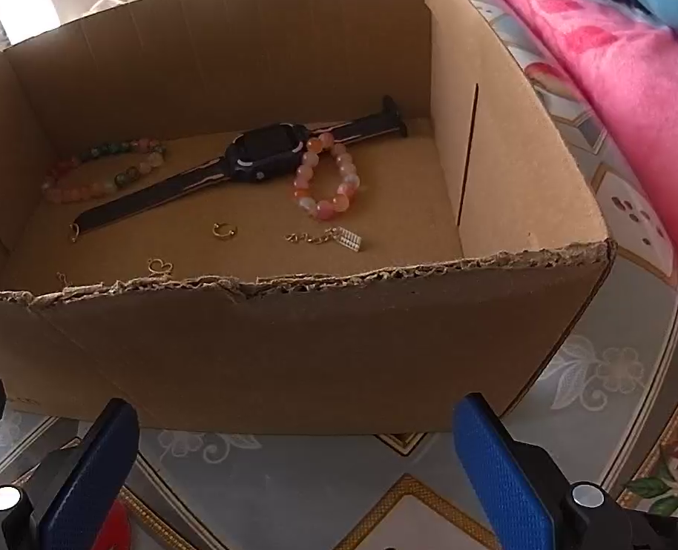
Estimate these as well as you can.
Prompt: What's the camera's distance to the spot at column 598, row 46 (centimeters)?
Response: 31.3

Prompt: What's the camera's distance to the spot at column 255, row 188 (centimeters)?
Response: 26.1

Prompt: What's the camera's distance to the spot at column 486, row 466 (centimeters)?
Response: 9.1

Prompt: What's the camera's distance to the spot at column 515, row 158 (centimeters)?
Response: 13.5

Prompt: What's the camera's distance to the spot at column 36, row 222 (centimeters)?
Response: 26.5

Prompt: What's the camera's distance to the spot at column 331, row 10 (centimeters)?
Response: 23.5

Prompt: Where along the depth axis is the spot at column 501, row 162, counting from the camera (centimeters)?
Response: 14.9

